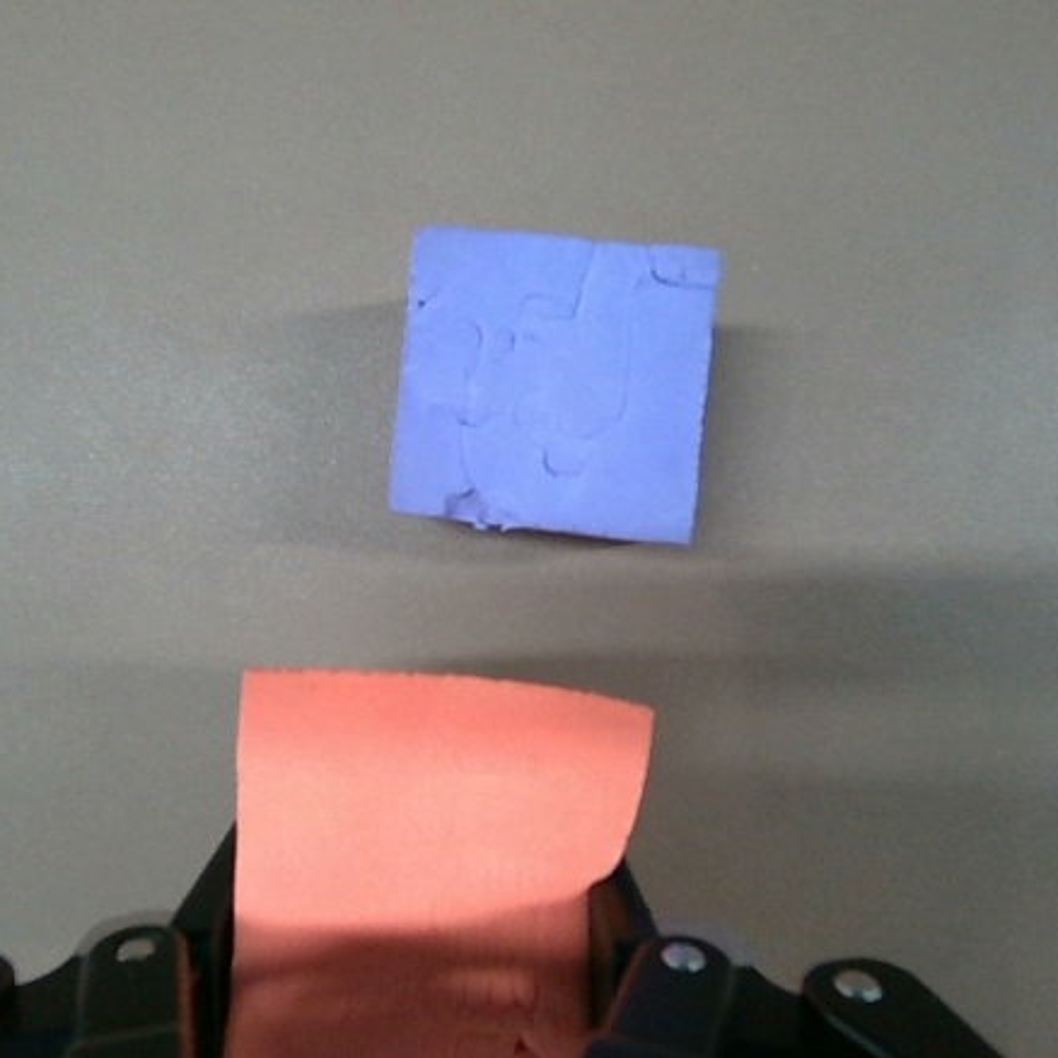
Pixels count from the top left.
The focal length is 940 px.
the purple-blue cube z-depth ... 0.186 m
the purple-blue cube_width ... 0.060 m
